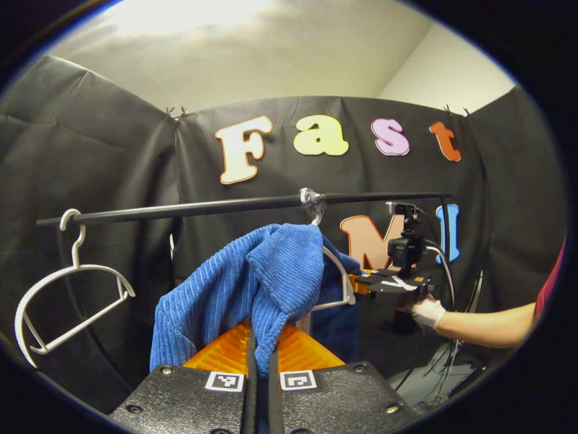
1. please estimate depth for point <389, 234>
Measure in centimeters. Answer in JSON.
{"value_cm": 67.7}
2. Which of these two is further from the camera: point <336, 125>, point <136, 334>? Answer in JSON.
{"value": "point <336, 125>"}
3. How far away does point <117, 181> sit from the point where this was shot? Measure in centimeters. Answer in JSON.
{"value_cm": 50.1}
4. What is the depth value of point <420, 178>? Measure in centimeters. Answer in JSON.
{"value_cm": 74.9}
